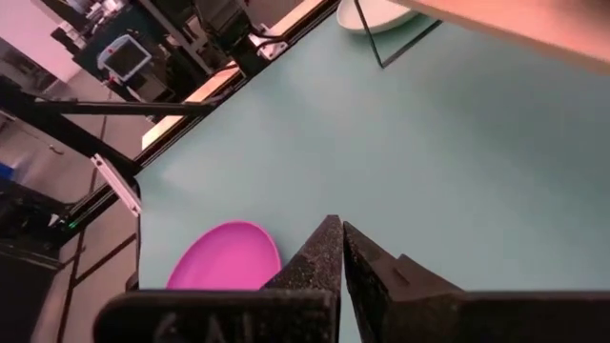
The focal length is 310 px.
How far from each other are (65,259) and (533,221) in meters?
3.272

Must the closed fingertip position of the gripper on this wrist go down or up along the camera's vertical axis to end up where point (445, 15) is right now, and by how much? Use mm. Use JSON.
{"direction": "up", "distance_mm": 161}

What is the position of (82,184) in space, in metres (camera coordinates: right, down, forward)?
(-2.311, 0.116, 3.151)

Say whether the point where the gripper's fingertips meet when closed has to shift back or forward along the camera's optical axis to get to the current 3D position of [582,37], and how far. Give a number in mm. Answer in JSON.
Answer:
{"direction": "forward", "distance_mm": 86}

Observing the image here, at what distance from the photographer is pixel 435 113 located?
39.8cm

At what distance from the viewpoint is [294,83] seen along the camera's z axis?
595 mm

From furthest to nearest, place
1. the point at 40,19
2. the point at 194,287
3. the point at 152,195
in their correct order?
the point at 40,19 → the point at 152,195 → the point at 194,287

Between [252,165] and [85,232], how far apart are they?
9.364 feet

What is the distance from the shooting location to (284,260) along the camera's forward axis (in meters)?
0.388

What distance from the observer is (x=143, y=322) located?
36 mm

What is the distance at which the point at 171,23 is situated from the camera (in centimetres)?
271.7

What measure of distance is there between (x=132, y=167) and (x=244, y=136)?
1.000ft

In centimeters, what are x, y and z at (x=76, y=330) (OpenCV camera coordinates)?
(-147.2, 100.6, 195.5)

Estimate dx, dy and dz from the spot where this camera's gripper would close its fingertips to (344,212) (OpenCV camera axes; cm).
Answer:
(3.7, 3.1, 27.3)

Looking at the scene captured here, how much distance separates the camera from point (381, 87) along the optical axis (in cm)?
47.3

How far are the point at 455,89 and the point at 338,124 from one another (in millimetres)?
166

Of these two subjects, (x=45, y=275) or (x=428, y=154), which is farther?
(x=45, y=275)

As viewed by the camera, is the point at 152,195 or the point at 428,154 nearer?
the point at 428,154

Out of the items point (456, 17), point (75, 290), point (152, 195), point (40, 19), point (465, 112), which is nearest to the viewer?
point (456, 17)

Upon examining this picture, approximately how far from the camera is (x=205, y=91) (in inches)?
30.39

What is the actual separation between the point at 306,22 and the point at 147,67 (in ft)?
7.939

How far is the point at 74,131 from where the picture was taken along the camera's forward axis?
0.593 metres

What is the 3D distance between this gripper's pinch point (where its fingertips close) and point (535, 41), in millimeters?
207

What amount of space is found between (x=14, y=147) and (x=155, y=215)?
4779 millimetres

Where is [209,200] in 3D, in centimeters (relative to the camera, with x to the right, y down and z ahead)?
(-16.7, 4.7, 52.9)

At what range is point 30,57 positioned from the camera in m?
3.736

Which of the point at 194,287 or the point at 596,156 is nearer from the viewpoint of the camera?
the point at 596,156
